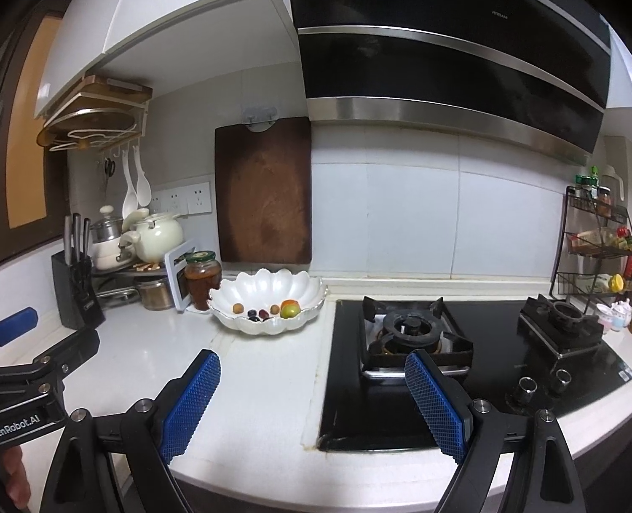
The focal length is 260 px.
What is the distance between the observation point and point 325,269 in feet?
2.400

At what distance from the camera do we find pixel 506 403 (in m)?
0.285

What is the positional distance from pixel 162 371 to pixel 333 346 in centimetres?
34.4

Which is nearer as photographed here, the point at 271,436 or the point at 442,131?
the point at 271,436

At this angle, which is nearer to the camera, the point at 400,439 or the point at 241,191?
the point at 400,439

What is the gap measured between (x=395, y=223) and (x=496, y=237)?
325mm

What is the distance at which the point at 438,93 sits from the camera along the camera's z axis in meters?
0.444

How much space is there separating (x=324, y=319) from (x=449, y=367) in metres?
0.309

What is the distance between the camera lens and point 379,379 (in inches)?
15.22

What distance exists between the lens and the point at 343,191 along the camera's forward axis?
66.2 cm

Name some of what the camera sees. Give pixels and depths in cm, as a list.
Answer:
- stove (414, 337): 42.3 cm

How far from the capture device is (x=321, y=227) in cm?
69.7

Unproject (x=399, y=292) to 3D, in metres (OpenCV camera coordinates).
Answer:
(0.237, 0.099, 0.705)

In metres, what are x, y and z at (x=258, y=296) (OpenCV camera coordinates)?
(-0.156, 0.107, 0.684)

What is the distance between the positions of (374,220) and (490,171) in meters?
0.378

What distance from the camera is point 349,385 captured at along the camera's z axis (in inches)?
14.93

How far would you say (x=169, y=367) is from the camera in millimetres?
412

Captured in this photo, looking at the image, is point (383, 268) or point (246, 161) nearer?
point (246, 161)
